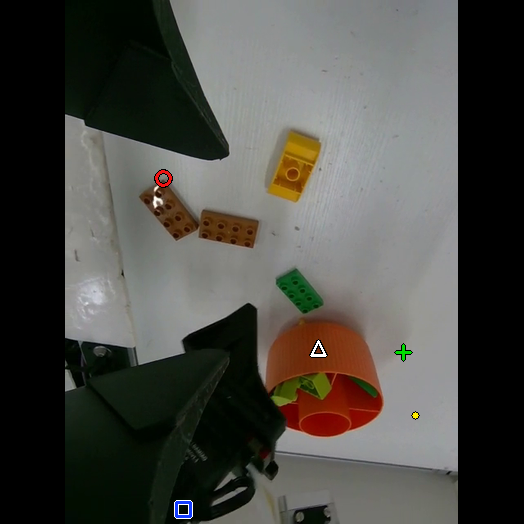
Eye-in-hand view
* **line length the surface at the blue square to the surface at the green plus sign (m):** 0.38
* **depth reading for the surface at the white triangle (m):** 0.38
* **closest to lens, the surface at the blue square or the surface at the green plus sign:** surface at the blue square
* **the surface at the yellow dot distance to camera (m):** 0.58
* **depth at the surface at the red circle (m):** 0.33
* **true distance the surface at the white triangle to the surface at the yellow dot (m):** 0.34
